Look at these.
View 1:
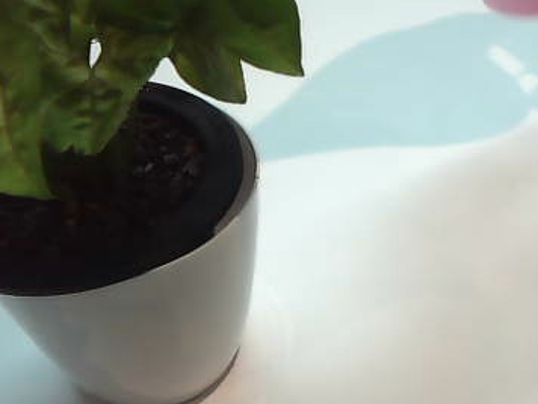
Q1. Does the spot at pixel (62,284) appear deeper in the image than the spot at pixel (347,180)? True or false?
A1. False.

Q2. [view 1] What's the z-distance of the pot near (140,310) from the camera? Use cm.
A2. 28.3 cm.

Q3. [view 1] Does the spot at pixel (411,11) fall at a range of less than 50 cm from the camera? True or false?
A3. False.

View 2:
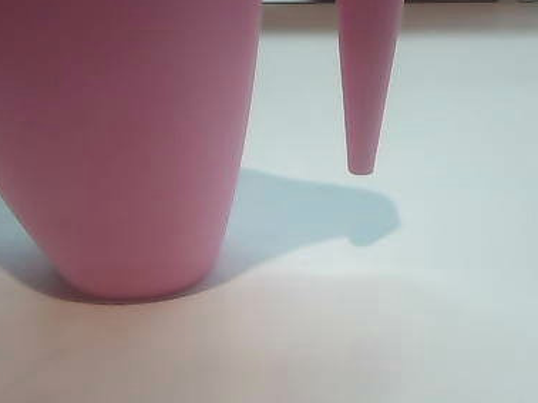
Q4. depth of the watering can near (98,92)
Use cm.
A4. 22.7 cm.

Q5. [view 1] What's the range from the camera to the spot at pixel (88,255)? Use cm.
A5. 27.4 cm.

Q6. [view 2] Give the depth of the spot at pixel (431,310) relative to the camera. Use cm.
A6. 30.8 cm.

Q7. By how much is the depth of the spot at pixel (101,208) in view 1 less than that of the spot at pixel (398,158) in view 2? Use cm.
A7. 14.0 cm.

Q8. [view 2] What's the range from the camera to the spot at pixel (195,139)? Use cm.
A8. 25.9 cm.

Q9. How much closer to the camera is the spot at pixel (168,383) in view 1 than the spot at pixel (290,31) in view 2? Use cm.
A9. 33.0 cm.

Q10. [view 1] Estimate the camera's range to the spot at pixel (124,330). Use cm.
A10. 29.1 cm.

